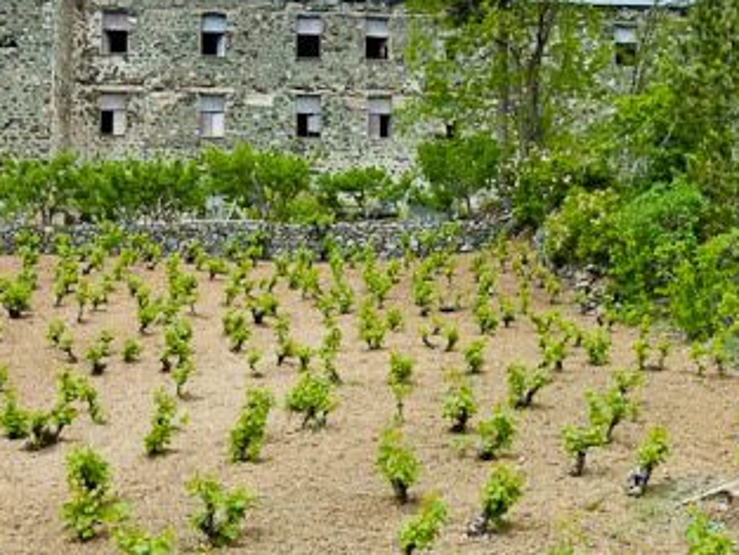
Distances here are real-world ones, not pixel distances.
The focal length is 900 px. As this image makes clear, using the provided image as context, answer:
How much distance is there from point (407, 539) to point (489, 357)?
7639 millimetres

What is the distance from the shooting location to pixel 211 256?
20802 millimetres

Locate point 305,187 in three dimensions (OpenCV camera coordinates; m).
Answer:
(-1.73, -2.32, 23.19)

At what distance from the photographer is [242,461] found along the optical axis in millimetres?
8460

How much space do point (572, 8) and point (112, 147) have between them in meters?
16.8

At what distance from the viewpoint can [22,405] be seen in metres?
11.0

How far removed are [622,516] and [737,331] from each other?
703 centimetres

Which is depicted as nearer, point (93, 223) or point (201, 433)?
point (201, 433)

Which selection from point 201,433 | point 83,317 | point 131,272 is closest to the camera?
point 201,433

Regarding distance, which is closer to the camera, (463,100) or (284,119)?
(463,100)

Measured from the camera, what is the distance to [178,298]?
15.8 meters

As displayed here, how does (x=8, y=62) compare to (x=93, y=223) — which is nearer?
(x=93, y=223)

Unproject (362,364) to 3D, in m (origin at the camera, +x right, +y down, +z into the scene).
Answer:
(-0.15, 1.22, 12.52)

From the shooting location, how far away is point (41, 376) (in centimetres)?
1225

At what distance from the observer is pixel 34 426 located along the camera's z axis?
9196 mm

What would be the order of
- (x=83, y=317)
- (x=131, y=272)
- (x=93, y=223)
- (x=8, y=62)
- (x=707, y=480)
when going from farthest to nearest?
(x=8, y=62) → (x=93, y=223) → (x=131, y=272) → (x=83, y=317) → (x=707, y=480)

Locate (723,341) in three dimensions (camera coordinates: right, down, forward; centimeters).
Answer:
(443, 82, 1194)

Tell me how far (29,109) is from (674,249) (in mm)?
21636

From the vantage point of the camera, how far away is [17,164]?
854 inches

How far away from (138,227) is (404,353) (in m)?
10.4

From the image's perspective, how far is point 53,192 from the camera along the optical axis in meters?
22.0

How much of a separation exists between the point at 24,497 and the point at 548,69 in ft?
60.7

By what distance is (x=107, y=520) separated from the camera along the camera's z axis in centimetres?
624
